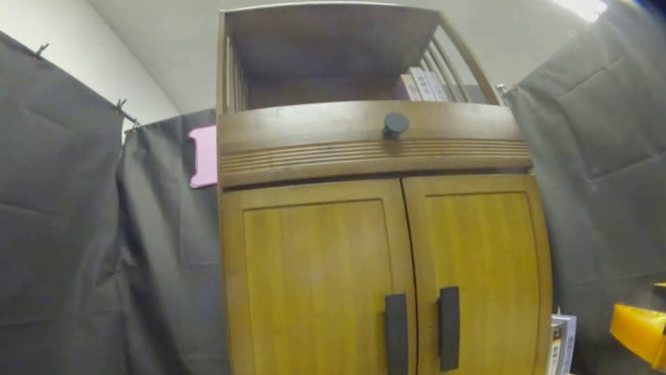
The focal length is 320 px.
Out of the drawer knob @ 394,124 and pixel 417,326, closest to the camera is pixel 417,326.
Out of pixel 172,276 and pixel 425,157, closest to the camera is pixel 425,157.
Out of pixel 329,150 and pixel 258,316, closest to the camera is pixel 258,316.
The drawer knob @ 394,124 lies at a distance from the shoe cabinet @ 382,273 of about 0.169 m.
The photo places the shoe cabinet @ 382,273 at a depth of 0.285 m.
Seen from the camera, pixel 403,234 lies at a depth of 0.300 m.
